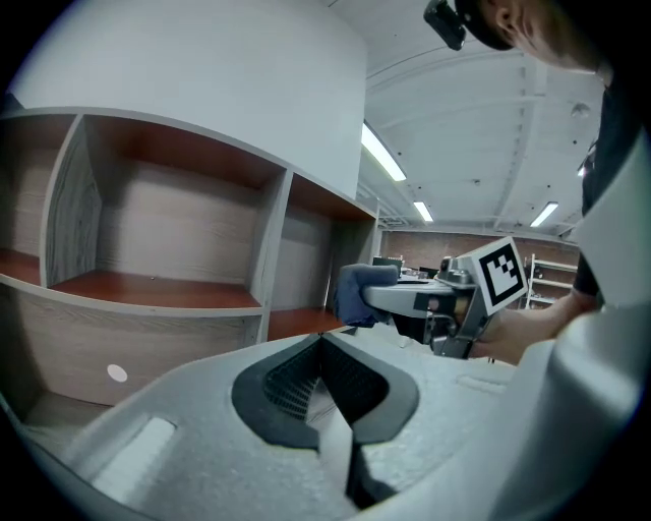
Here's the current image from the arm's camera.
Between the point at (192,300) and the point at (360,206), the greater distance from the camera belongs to the point at (360,206).
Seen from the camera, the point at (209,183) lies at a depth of 23.5 cm.
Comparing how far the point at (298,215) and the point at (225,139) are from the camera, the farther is the point at (298,215).
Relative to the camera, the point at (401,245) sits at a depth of 529.1 cm.
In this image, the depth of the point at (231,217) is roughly 27.2 cm.
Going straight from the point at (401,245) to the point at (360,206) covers 570.4 cm.
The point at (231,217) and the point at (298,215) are 16.4 cm apart.
